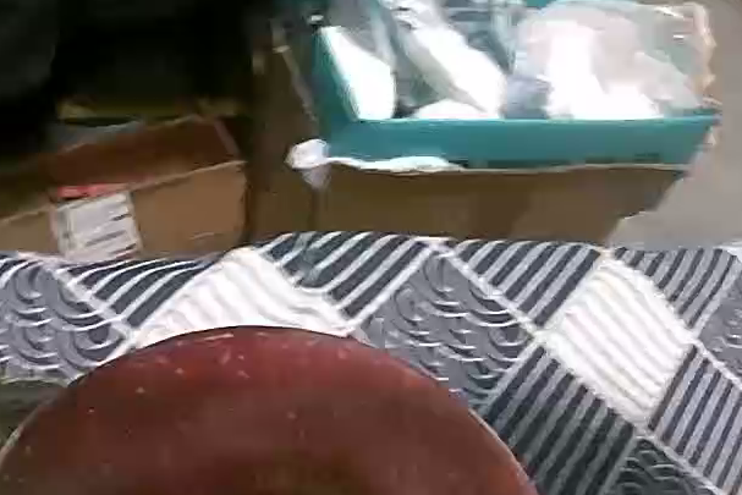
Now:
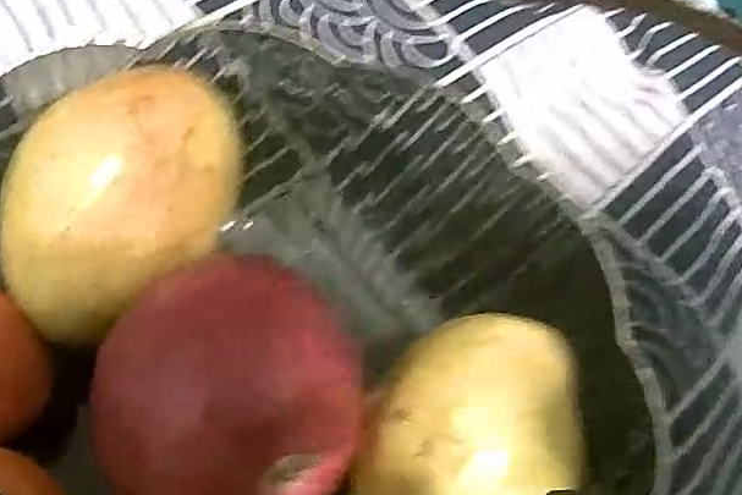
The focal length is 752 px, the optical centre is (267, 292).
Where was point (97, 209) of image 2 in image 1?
out of view
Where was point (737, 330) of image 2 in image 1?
out of view
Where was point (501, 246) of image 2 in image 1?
out of view
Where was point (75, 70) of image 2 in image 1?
out of view
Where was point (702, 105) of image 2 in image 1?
[367, 305]
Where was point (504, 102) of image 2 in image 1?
hidden
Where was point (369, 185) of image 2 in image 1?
hidden
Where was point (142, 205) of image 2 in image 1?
out of view
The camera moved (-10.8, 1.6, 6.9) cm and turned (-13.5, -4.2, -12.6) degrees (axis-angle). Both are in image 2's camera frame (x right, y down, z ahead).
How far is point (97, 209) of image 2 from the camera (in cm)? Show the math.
In image 1: out of view, so can't triangulate
Estimated depth ≈ 18.5 cm
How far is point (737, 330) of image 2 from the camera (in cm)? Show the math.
In image 1: out of view, so can't triangulate
Estimated depth ≈ 24.5 cm
